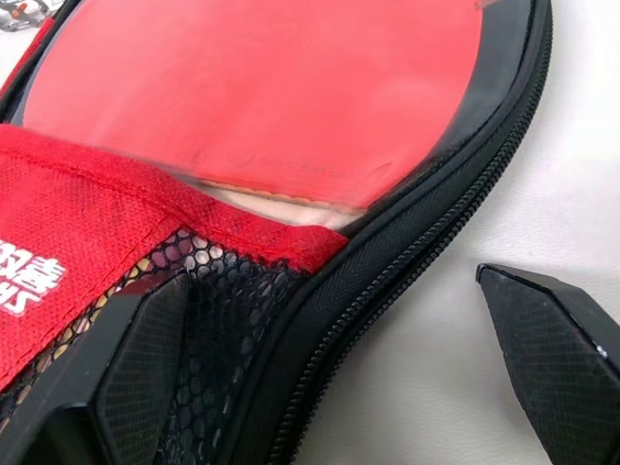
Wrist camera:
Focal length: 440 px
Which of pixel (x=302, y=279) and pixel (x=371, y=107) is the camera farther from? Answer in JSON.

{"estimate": "pixel (x=371, y=107)"}

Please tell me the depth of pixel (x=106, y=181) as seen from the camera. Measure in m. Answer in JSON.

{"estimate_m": 0.111}

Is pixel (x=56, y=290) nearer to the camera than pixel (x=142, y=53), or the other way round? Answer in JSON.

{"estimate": "pixel (x=56, y=290)"}

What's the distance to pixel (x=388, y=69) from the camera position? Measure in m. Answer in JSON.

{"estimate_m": 0.116}

